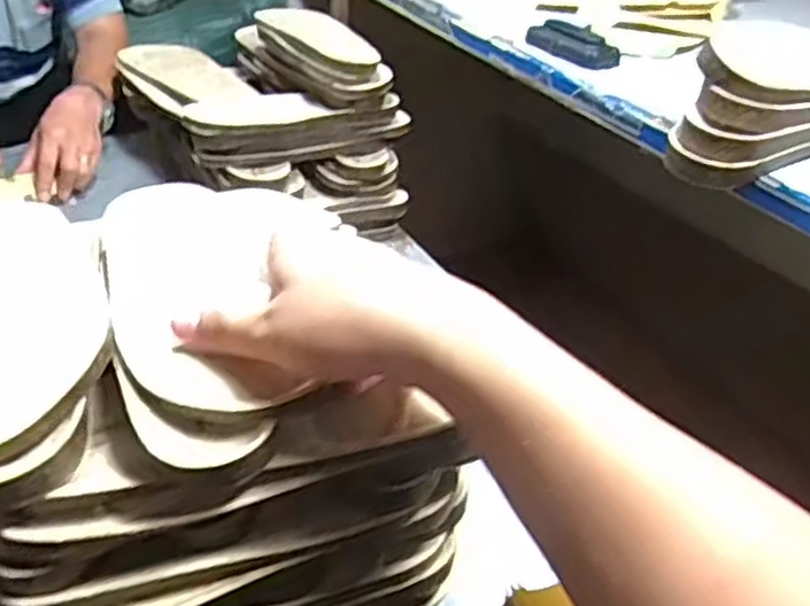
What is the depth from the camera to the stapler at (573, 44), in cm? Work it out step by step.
Edge pixels: (529, 27), (619, 63)
Physical span across the line of sight ≈ 10.4 cm
Span in the image = √((619 - 529)² + (63 - 27)²) = 97 px
Focal length ≈ 800 px
Distance from the camera = focal length × physical span / span in the image = 800 × 10.4 / 97 = 85.8 cm
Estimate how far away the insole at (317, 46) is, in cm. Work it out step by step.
Edge pixels: (266, 8), (375, 70)
Physical span across the line of sight ≈ 17.5 cm
Span in the image = √((375 - 266)² + (70 - 8)²) = 125 px
Distance from the camera = focal length × physical span / span in the image = 800 × 17.5 / 125 = 112.0 cm
